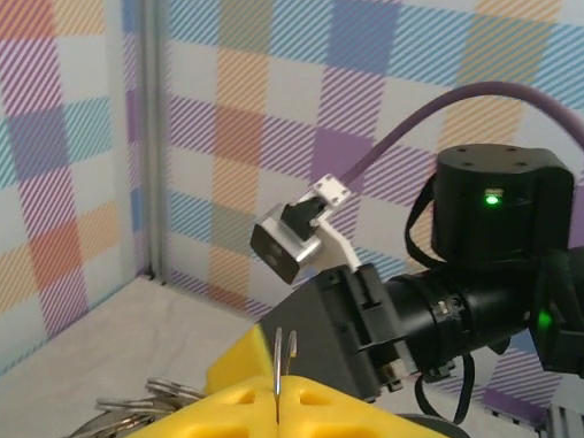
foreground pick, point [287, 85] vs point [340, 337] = point [340, 337]
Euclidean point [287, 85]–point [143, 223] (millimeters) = 391
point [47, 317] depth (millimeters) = 688
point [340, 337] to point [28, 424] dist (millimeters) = 533
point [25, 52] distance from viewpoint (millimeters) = 545
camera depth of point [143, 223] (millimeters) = 856
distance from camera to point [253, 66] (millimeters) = 687
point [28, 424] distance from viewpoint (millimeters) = 547
